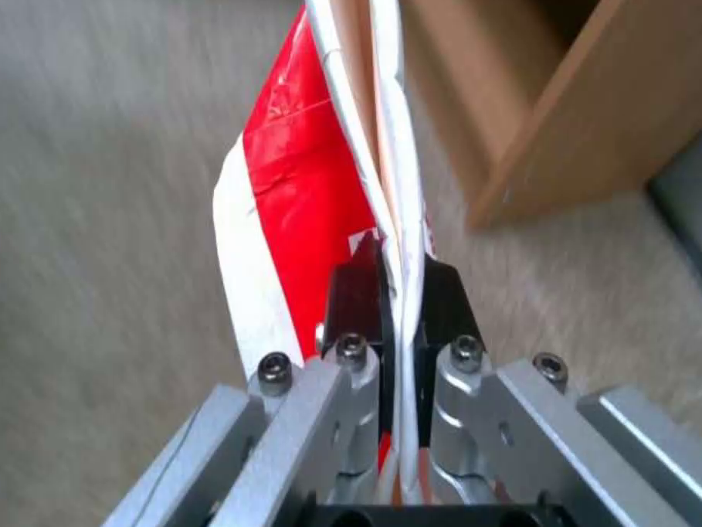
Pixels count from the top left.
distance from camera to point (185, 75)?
0.429 m
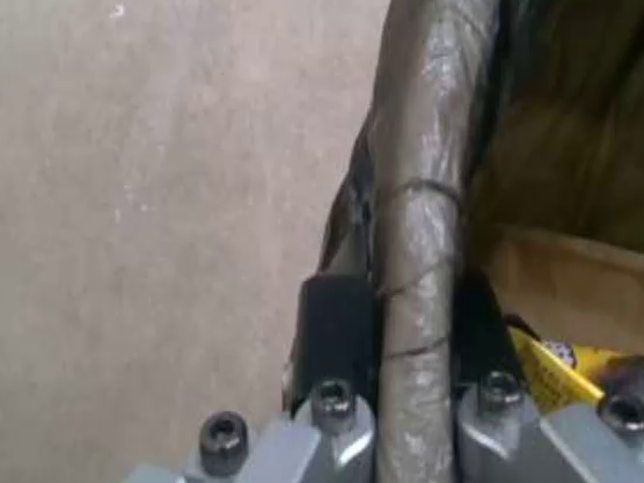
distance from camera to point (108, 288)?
0.547 m
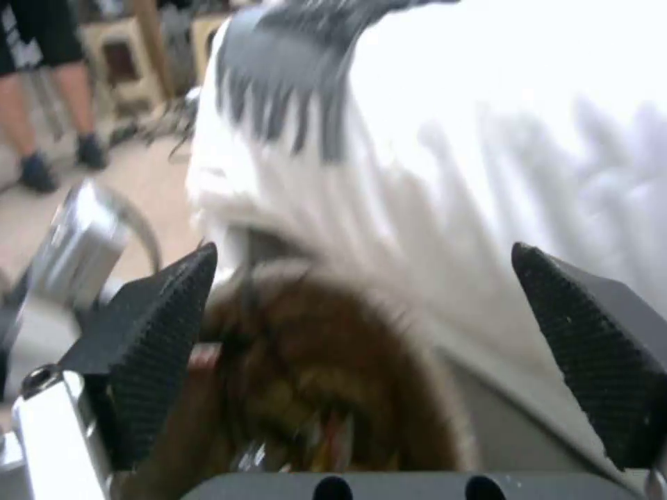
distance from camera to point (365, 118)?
0.396 m
